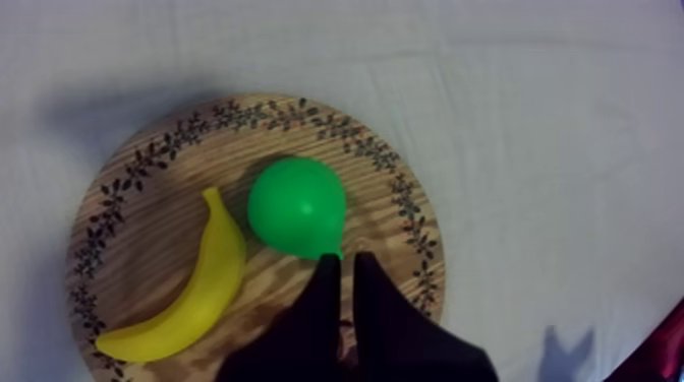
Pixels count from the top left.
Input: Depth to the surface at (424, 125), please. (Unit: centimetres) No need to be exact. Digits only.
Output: 36
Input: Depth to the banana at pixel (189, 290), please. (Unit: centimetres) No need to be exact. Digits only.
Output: 27
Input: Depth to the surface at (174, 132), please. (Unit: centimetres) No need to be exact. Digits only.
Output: 28
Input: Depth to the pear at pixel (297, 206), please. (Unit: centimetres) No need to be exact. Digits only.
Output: 27
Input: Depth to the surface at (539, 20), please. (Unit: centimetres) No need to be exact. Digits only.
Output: 43
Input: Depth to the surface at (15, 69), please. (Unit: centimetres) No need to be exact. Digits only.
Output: 24
